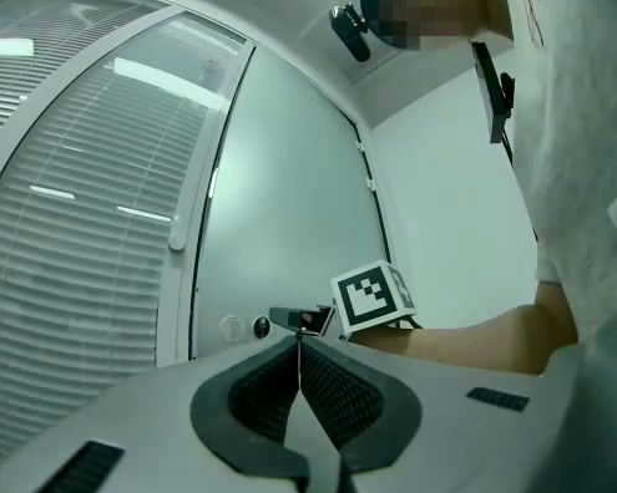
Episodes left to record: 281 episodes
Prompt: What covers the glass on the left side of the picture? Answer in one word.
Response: Blinds

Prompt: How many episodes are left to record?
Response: There are 281 episodes left to record.

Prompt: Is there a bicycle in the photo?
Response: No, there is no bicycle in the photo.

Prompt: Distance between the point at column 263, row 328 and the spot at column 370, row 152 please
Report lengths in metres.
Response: 1.200 m

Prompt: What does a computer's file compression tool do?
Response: Makes files smaller

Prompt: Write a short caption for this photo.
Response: A tilted gripper-camera view of a person's arm beside a cube with a black-and-white marker, in a room with glass panels.

